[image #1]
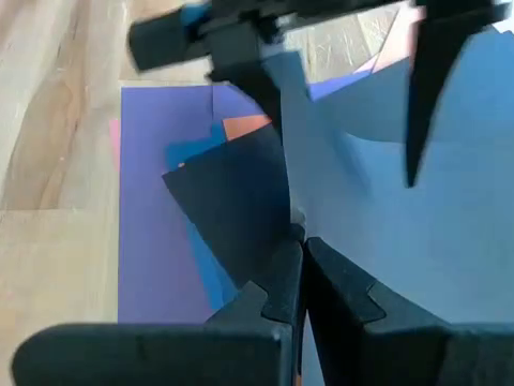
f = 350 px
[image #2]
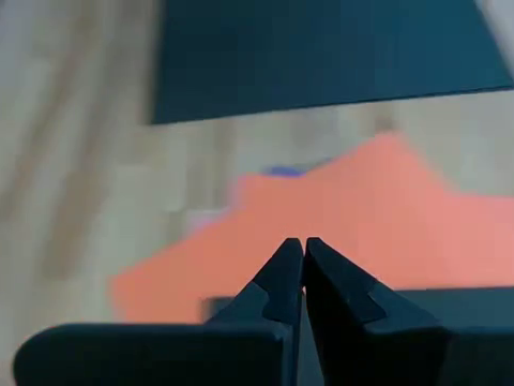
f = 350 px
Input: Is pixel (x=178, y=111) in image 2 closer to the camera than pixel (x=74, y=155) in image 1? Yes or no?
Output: no
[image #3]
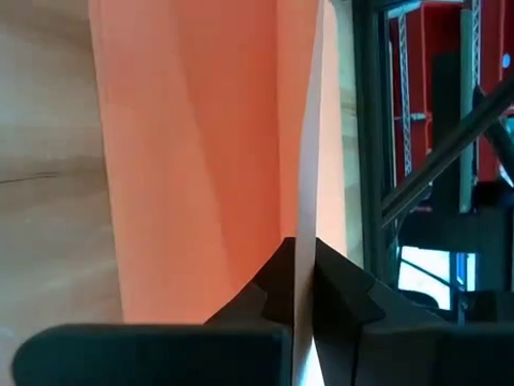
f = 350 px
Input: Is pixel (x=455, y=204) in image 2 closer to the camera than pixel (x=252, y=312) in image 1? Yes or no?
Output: no
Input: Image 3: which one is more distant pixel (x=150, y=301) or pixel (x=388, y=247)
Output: pixel (x=388, y=247)
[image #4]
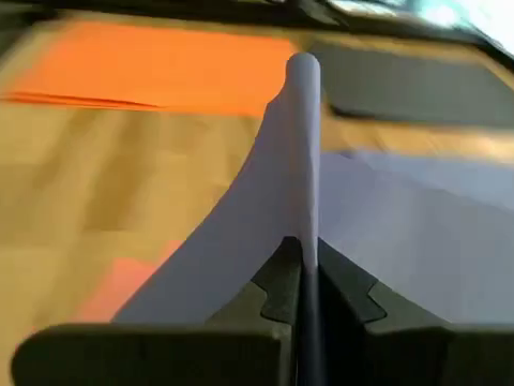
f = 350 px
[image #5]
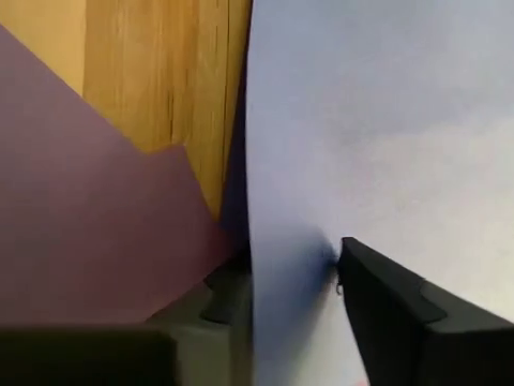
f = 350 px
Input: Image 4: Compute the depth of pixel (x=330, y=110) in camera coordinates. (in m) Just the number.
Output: 0.395
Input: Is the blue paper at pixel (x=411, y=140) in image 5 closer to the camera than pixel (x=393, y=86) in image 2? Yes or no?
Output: yes
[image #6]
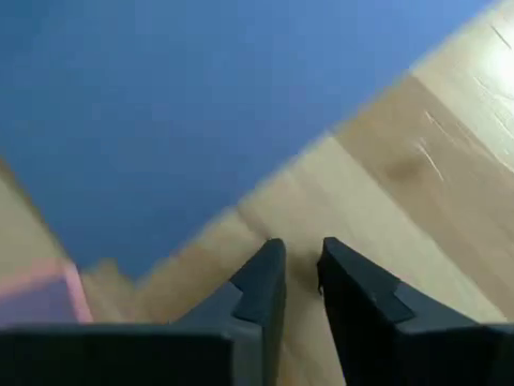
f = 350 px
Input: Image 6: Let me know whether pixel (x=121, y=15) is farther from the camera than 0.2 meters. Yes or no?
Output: no
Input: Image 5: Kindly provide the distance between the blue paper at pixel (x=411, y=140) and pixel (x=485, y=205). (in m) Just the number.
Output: 0.071
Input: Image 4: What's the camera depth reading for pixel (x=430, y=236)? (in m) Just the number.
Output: 0.265
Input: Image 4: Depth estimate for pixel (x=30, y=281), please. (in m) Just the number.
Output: 0.203
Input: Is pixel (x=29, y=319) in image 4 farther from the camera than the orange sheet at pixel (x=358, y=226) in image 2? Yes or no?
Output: no
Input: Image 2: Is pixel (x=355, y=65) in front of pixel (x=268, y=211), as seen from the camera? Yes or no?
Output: no
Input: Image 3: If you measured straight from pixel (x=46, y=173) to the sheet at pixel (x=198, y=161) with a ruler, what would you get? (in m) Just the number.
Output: 0.061
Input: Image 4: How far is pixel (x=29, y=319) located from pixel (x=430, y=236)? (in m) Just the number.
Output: 0.271
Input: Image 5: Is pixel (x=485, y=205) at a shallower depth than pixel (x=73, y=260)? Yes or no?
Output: no
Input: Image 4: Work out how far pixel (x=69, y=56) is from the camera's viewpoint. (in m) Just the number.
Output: 0.413
